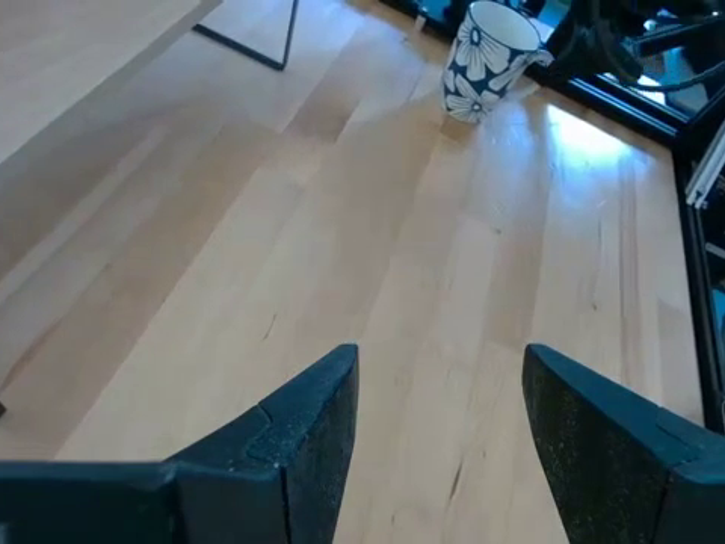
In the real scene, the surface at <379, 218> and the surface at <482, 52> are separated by 217 mm, point to point.
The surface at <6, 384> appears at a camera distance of 302 mm.
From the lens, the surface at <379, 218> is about 458 mm away.
